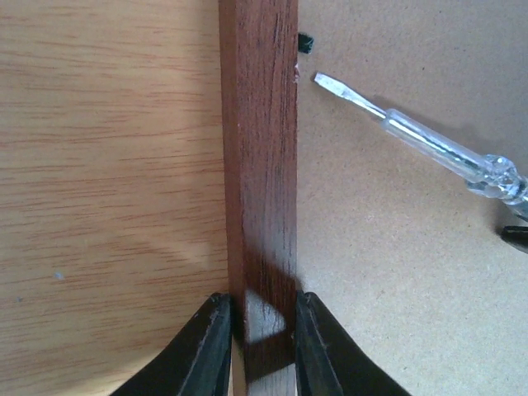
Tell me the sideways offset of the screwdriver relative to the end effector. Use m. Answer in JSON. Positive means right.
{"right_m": 0.068}

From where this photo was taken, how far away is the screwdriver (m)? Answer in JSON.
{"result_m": 0.097}

